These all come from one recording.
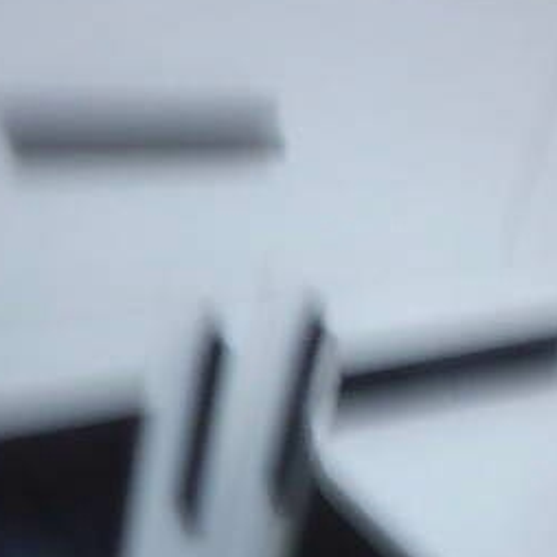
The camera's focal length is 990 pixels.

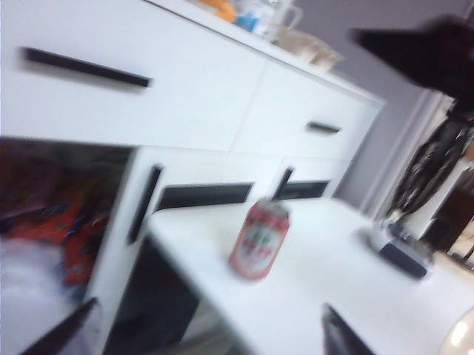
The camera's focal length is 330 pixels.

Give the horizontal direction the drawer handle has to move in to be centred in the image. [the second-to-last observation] right
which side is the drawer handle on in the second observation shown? left
